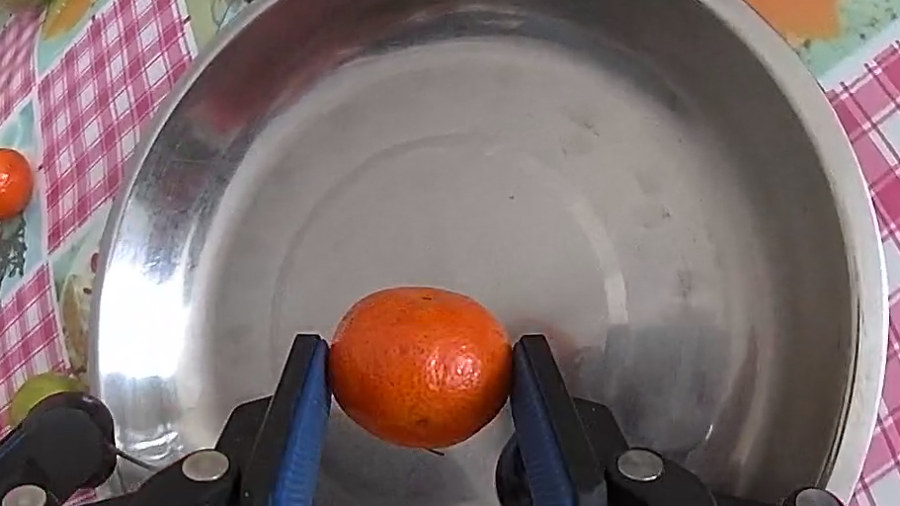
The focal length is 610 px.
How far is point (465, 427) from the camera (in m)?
0.111
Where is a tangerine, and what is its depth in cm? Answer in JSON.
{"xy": [422, 378], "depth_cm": 10.9}
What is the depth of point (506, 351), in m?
0.116
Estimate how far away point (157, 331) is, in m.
0.203
